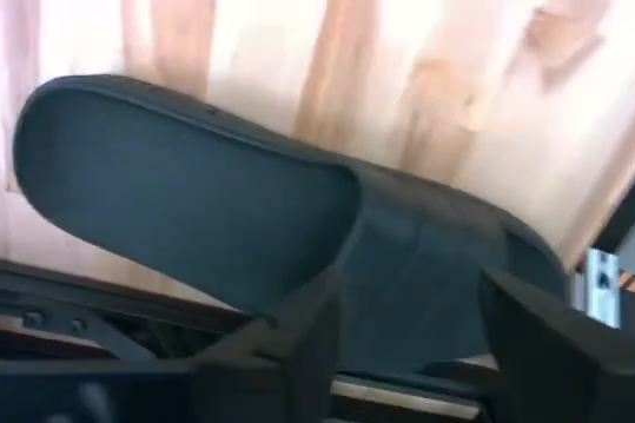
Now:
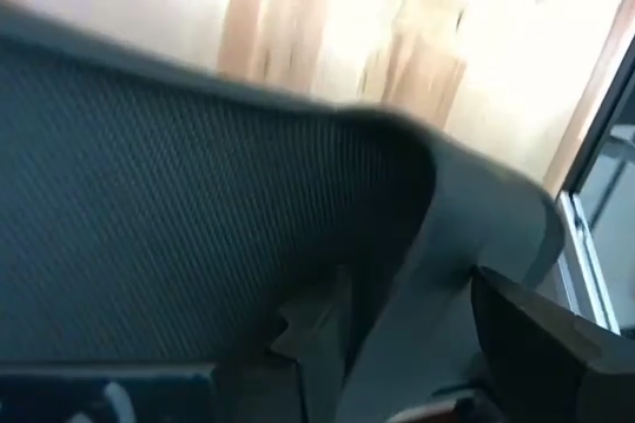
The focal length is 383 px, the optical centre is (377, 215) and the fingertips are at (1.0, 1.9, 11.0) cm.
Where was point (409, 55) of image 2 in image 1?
[425, 126]
